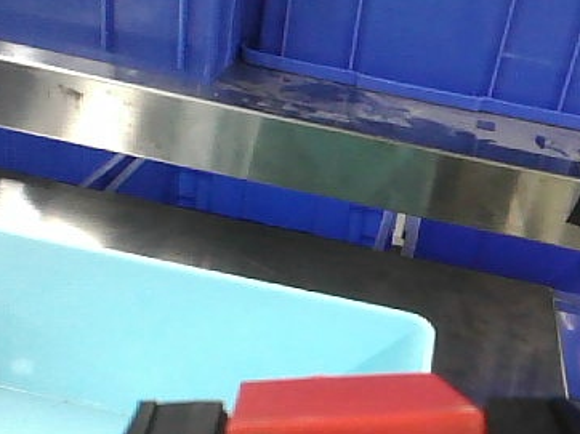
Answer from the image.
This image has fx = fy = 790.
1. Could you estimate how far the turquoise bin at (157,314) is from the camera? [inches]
16.6
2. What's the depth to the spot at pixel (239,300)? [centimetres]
40.9
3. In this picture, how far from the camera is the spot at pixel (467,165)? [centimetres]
58.9
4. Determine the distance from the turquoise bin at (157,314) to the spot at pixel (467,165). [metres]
0.277
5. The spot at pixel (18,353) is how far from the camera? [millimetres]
451
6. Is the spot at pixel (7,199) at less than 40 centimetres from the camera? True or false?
False
